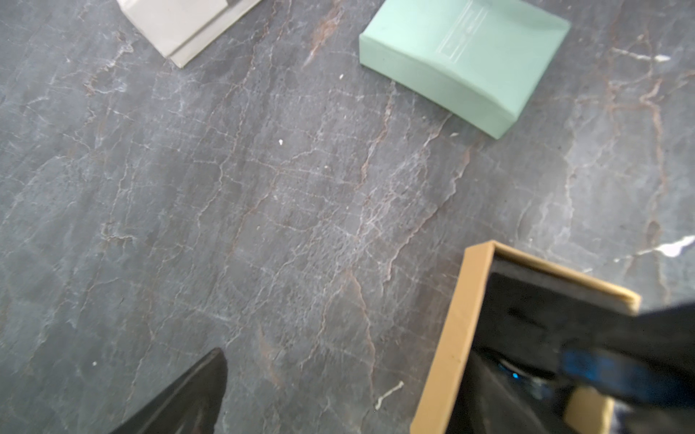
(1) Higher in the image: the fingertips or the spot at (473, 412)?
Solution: the fingertips
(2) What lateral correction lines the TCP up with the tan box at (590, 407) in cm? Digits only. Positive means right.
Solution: +7.8
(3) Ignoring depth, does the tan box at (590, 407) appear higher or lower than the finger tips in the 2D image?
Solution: lower
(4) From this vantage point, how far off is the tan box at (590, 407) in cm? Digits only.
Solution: 7.8
